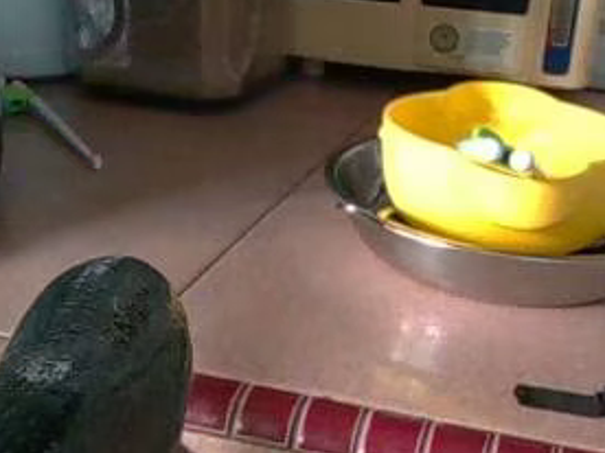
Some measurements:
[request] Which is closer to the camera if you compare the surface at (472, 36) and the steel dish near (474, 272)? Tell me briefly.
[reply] Going with the steel dish near (474, 272).
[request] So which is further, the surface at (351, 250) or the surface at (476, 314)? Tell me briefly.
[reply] It would be the surface at (351, 250).
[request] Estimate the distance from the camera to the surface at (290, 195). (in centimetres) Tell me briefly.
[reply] I'd estimate 43.2cm.
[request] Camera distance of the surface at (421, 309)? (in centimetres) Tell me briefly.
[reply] Its depth is about 32.6cm.
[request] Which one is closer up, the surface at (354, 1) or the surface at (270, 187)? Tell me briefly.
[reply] That would be the surface at (270, 187).
